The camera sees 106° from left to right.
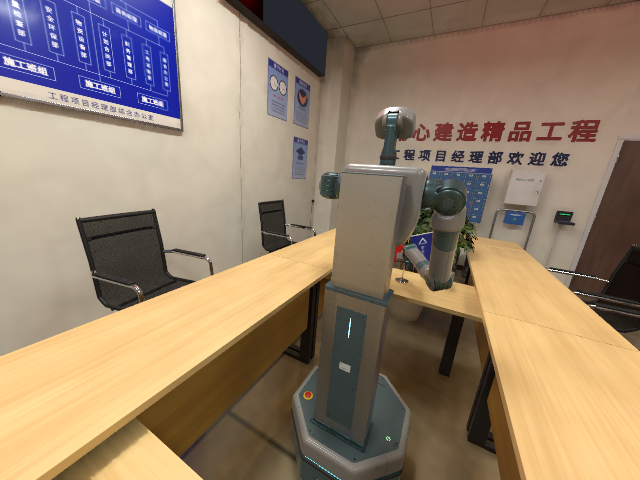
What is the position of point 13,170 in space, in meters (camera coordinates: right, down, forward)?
(-1.710, -0.388, 1.343)

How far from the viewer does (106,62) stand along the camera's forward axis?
1583 mm

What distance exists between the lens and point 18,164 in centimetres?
135.4

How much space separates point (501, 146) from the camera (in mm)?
3383

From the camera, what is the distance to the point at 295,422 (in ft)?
3.783

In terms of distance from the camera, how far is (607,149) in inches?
115.14

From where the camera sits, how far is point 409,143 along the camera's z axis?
391.5 cm

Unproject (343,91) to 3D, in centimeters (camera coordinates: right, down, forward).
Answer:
(38.4, -242.4, 392.9)

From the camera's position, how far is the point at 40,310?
5.054 ft

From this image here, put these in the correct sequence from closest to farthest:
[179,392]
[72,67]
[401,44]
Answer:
[179,392]
[72,67]
[401,44]

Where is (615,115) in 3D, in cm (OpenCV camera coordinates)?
(348.9, -147.0, 284.2)

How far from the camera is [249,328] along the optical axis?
93.3cm

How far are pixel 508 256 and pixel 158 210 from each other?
3121 mm

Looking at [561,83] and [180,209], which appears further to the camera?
[561,83]

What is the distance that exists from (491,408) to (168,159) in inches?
107.60

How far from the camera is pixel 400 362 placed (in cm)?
184.2

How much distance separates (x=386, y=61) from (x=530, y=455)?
4.716 meters

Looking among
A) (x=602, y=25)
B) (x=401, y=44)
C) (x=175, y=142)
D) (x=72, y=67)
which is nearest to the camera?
(x=72, y=67)

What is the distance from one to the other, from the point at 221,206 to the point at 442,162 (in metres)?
3.300

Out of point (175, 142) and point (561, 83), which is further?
point (561, 83)

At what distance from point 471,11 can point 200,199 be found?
392.5 cm

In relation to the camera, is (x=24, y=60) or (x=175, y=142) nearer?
(x=24, y=60)

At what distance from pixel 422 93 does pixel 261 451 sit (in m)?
4.538
